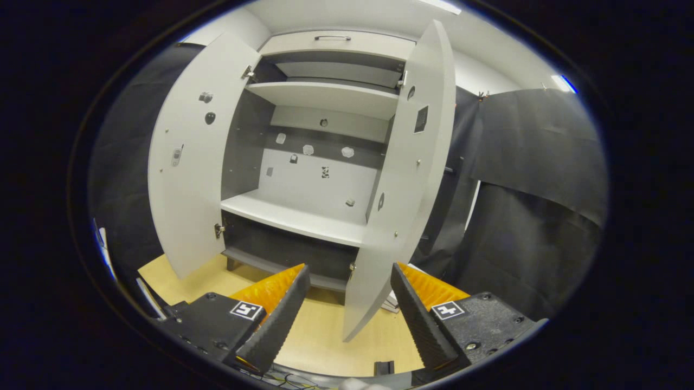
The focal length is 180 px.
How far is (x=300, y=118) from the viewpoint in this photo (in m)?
0.642

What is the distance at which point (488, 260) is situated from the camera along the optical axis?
2.079 feet

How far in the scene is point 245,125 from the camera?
482 millimetres

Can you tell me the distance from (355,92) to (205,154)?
449 mm

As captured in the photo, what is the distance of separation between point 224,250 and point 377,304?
24.22 inches

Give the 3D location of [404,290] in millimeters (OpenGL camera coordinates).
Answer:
(40, -75, -105)

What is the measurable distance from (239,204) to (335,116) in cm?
52.6

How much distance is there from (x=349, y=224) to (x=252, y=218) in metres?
0.330

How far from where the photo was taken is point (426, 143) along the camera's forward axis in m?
0.172

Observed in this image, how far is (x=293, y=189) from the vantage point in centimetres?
72.1

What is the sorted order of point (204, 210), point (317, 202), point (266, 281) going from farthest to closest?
point (317, 202) → point (204, 210) → point (266, 281)

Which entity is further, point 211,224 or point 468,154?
point 468,154

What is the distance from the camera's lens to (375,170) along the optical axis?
2.219 feet

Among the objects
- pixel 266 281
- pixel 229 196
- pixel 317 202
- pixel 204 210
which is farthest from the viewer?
pixel 317 202

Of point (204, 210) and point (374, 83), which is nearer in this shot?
point (204, 210)

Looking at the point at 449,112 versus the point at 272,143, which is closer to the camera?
the point at 449,112

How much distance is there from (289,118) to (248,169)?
30.3 cm

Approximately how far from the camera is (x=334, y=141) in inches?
25.97

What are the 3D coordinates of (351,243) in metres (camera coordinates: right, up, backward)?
(0.008, -0.143, -0.479)

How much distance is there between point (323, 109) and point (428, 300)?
0.745 m

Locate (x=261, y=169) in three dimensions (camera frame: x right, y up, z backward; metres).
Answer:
(-0.389, 0.150, -0.703)

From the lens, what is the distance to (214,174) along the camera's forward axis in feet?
1.325

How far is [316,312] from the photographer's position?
524 mm
